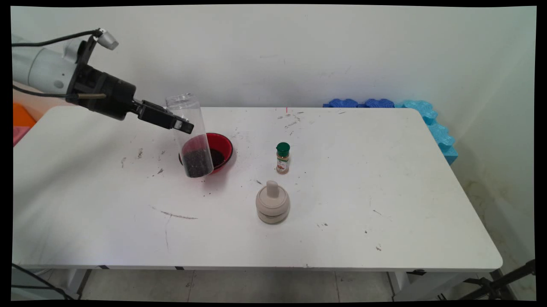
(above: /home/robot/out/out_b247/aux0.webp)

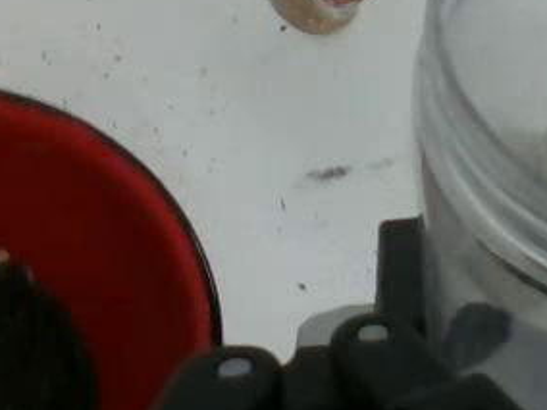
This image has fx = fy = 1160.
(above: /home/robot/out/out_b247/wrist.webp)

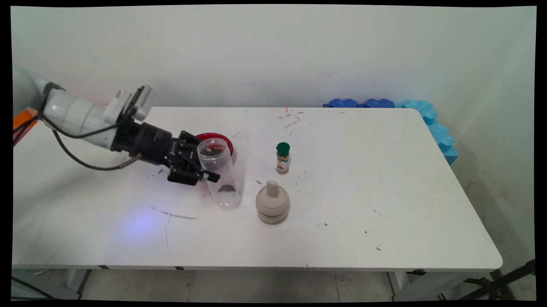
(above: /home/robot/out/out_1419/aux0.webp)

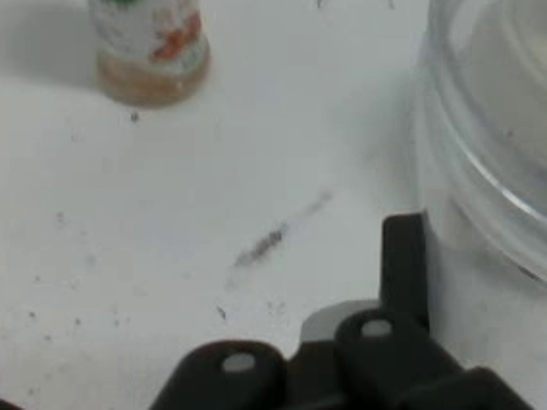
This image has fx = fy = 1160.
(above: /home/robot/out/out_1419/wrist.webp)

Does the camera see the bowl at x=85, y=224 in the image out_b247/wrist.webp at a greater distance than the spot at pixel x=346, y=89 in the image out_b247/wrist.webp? nope
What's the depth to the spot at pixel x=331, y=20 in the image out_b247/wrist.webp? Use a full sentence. Looking through the camera, the spot at pixel x=331, y=20 in the image out_b247/wrist.webp is about 48.2 centimetres away.
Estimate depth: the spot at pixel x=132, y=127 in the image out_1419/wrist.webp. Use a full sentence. The photo places the spot at pixel x=132, y=127 in the image out_1419/wrist.webp at a depth of 39.9 centimetres.
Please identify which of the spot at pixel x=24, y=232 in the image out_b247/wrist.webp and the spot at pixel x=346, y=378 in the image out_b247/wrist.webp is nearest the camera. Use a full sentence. Looking at the spot at pixel x=24, y=232 in the image out_b247/wrist.webp and the spot at pixel x=346, y=378 in the image out_b247/wrist.webp, the camera sits closer to the spot at pixel x=346, y=378 in the image out_b247/wrist.webp.
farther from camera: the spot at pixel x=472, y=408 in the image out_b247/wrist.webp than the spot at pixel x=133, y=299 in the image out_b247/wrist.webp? nope
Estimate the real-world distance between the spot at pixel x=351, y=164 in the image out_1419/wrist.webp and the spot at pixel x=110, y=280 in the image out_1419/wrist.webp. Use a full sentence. The segment joining the spot at pixel x=351, y=164 in the image out_1419/wrist.webp and the spot at pixel x=110, y=280 in the image out_1419/wrist.webp has a length of 8.6 centimetres.
